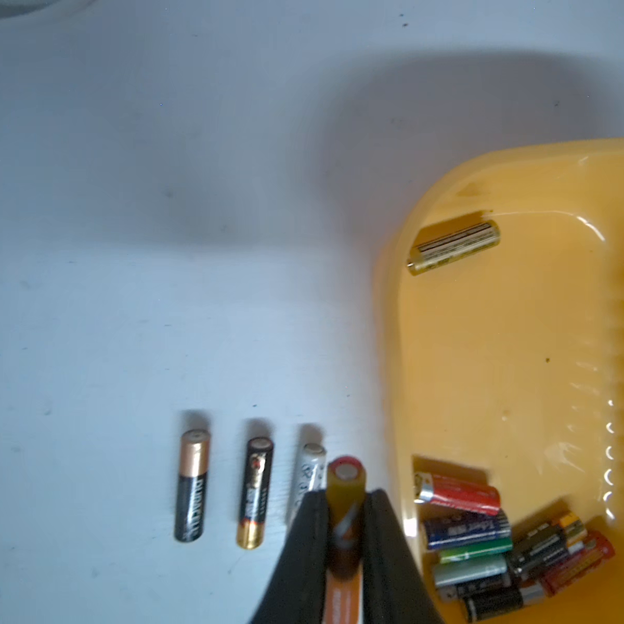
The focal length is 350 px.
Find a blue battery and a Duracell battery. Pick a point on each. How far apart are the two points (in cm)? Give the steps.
Blue battery: pixel (468, 527), depth ≈ 19.2 cm
Duracell battery: pixel (194, 453), depth ≈ 16.6 cm
Gap across the image ≈ 14.7 cm
Depth gap = 19.2 − 16.6 = 2.6 cm
Total distance = √(gap across the image² + depth gap²) = √(14.7² + 2.6²) = 14.9 cm
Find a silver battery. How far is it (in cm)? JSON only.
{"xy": [312, 458], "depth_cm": 17.5}
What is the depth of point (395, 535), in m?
0.075
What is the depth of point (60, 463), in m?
0.168
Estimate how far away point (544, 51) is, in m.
0.186
